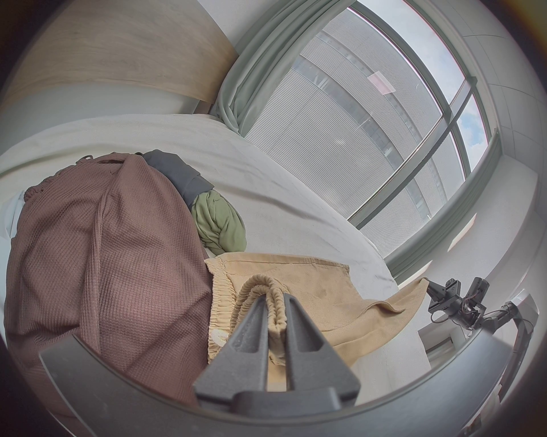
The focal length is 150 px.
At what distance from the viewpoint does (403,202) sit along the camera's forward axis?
3.830 ft

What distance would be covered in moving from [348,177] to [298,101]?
2.508ft

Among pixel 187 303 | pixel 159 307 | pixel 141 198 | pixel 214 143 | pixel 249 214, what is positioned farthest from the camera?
pixel 214 143

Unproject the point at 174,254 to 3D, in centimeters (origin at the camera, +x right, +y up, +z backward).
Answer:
(-11.6, -4.3, -15.0)

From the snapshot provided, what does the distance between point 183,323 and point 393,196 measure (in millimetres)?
1618

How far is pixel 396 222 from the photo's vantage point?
1279mm

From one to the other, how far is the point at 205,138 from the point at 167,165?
1.348 ft

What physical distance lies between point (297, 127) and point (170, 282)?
4.047 ft

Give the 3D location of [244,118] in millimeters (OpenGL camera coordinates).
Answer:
(-199, 699, -899)

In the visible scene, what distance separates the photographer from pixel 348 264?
0.539m

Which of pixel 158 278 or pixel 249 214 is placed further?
pixel 249 214

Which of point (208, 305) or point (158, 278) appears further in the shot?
point (208, 305)

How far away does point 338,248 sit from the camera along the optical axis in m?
0.586

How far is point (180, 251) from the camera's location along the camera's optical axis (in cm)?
16.1

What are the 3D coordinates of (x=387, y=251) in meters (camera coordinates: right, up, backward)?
(1.333, -0.386, -1.445)

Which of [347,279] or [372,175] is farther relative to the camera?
[372,175]

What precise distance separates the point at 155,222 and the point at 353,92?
1.445 meters

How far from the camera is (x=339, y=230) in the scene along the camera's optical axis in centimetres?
80.8

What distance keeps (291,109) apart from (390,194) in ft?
3.717

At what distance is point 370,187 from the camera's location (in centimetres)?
125.0

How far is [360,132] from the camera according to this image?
100.6cm

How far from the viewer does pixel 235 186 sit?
39.9 cm

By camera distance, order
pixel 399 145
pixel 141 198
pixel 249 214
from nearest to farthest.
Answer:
pixel 141 198
pixel 249 214
pixel 399 145
